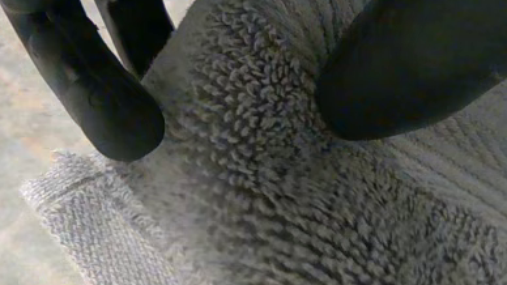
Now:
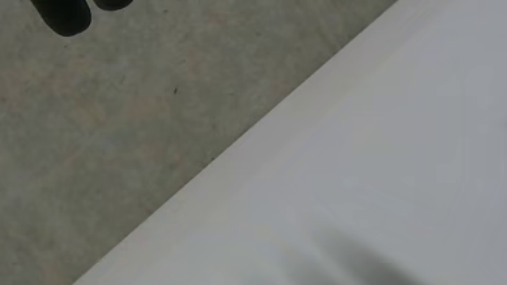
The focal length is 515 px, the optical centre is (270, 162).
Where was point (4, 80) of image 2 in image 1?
out of view
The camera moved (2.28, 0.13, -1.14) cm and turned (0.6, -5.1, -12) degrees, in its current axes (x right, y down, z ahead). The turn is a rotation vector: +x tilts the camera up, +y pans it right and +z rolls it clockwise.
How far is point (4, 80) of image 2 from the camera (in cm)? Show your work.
Same point in image 1: out of view, so can't triangulate
Estimated depth ≈ 58.5 cm
